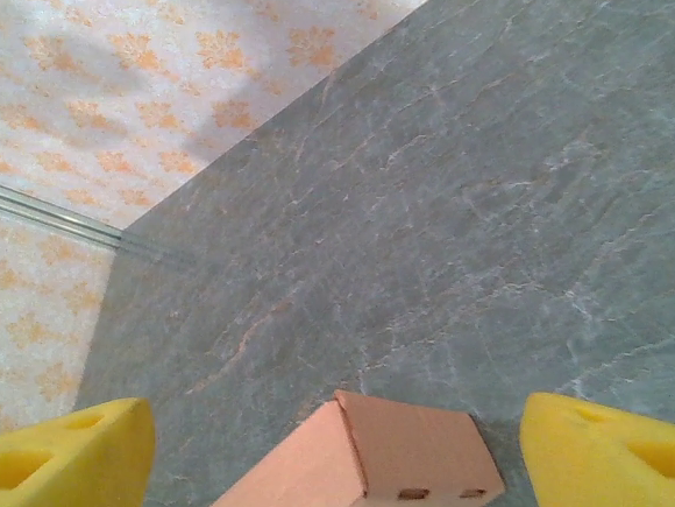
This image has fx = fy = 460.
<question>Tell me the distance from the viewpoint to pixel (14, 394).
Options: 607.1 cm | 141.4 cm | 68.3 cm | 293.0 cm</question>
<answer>68.3 cm</answer>
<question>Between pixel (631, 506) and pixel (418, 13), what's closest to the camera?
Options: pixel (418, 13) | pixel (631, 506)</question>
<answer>pixel (631, 506)</answer>
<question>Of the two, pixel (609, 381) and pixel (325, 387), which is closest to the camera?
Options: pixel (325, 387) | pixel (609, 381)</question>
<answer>pixel (609, 381)</answer>
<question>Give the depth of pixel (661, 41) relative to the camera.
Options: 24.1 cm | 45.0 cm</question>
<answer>24.1 cm</answer>
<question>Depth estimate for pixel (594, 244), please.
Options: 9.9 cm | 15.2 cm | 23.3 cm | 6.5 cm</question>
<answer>23.3 cm</answer>
